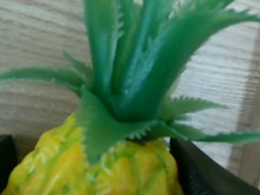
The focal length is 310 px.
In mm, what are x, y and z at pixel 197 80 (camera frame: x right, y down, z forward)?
(30, -8, 138)

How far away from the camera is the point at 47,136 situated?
0.095 metres

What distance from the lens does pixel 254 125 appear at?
0.464 ft

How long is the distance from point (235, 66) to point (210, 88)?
0.016m

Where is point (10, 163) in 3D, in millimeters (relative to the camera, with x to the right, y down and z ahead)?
(-45, 25, 118)

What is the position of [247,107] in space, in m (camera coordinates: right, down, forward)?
(0.055, 0.004, 0.144)

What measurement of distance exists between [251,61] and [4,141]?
11.1cm

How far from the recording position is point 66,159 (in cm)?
8.3

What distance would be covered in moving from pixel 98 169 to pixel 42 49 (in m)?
0.064

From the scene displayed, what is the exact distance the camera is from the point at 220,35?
138 millimetres

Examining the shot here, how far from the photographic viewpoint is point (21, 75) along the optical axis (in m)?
0.123

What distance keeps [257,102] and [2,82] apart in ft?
0.366

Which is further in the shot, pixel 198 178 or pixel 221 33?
pixel 221 33

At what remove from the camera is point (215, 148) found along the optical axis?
0.471ft

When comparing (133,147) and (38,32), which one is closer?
(133,147)

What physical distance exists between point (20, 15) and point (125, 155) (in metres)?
0.074

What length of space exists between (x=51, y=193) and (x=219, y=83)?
0.302ft

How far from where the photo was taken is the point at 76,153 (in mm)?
84

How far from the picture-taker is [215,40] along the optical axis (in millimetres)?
137

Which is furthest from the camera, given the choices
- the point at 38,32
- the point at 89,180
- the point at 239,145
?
the point at 239,145

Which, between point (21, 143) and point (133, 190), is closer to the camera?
point (133, 190)

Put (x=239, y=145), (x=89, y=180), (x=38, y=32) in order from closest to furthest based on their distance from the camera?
(x=89, y=180)
(x=38, y=32)
(x=239, y=145)

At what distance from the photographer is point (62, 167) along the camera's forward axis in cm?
8.1
